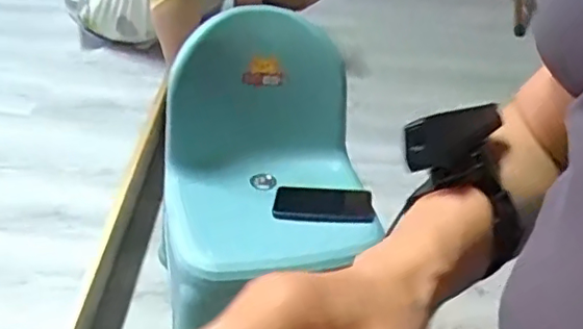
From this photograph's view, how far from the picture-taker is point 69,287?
1.01 meters

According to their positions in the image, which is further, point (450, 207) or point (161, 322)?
point (161, 322)

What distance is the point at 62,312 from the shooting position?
0.97 metres

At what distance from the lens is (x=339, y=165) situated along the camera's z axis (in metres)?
1.05

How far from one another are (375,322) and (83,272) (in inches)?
34.40

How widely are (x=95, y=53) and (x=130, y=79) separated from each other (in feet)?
0.48

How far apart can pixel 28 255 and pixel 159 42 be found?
2.320 feet

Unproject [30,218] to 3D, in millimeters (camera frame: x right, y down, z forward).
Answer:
(-460, 95, 1093)

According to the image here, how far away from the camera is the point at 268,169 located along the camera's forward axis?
3.530ft

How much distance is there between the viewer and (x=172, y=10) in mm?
1517

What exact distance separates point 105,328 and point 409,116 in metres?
1.34

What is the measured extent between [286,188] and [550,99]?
647 mm

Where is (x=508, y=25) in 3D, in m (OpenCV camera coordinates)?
(0.960, -0.615, 2.741)

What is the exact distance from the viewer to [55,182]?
118.2 cm

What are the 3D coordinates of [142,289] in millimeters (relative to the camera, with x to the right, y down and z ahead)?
(-286, 240, 1187)

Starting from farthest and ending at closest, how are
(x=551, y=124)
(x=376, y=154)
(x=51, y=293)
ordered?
(x=376, y=154) > (x=51, y=293) > (x=551, y=124)

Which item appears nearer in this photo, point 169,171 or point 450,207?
point 450,207

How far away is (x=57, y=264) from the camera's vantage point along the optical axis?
1.07 m

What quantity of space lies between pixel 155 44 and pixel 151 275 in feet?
2.01

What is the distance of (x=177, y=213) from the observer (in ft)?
3.50

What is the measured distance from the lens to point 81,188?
1211 millimetres

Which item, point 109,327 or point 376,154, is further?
point 376,154

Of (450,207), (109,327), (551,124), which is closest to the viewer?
(450,207)
